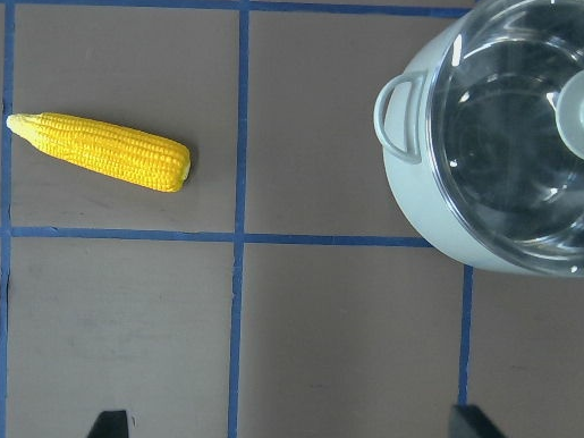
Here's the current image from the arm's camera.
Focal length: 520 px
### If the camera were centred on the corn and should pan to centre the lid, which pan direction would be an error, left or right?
left

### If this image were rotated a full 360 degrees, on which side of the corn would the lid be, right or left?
right

